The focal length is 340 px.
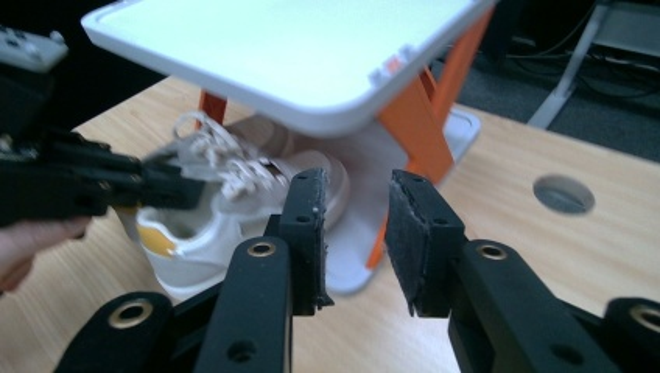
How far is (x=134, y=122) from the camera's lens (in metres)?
0.451

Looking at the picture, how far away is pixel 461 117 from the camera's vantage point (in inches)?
14.94

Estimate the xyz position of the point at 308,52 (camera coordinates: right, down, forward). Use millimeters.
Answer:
(-11, -70, 176)

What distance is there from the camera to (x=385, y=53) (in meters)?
0.166

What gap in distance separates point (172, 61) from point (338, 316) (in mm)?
200

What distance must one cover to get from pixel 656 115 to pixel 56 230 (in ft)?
5.899

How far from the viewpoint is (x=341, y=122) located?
140 mm

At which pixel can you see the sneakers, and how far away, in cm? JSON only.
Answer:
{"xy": [226, 193], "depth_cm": 21.9}

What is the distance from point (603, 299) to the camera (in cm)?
24.2

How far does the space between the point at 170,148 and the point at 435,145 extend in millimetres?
194

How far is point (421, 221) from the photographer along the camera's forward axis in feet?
0.253

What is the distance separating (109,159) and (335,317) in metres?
0.190

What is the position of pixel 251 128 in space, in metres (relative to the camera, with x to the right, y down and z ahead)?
(-0.070, -0.052, 0.303)

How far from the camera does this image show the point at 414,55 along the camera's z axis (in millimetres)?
161

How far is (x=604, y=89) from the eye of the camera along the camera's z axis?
4.655 feet

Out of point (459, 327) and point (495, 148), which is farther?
point (495, 148)

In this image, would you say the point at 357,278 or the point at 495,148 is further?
the point at 495,148

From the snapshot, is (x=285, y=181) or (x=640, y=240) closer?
(x=285, y=181)
